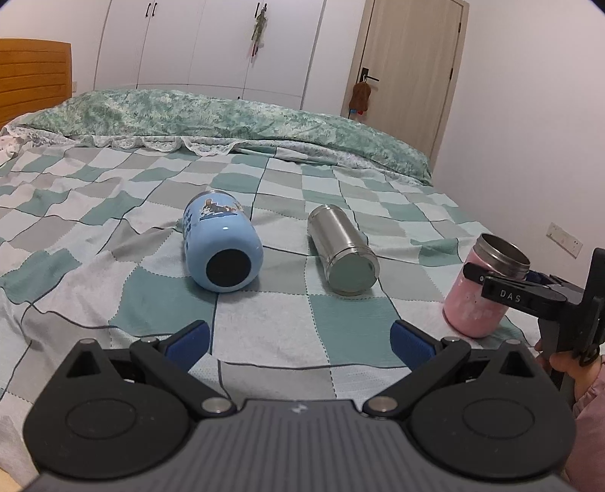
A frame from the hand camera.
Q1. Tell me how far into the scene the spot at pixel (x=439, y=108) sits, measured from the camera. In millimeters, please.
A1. 1990 mm

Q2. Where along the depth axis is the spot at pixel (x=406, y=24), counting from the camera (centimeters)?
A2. 161.5 cm

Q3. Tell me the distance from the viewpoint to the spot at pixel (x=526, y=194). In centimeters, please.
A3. 129.5 cm

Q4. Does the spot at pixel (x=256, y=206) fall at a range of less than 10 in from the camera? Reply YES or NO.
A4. NO

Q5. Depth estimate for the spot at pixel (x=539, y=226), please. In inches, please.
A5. 47.0 in

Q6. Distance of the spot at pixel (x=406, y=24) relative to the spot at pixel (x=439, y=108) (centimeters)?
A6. 77.2 cm

